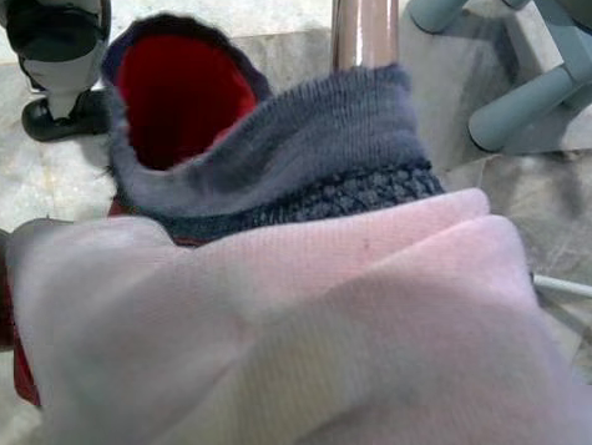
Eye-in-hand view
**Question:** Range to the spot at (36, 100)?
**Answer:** It's 28.9 inches away.

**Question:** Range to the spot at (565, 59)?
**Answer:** It's 29.1 inches away.

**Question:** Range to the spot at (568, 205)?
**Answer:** It's 39.1 inches away.

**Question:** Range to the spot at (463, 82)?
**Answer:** It's 38.2 inches away.

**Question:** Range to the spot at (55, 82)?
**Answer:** It's 21.4 inches away.

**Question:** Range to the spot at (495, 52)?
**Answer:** It's 39.4 inches away.

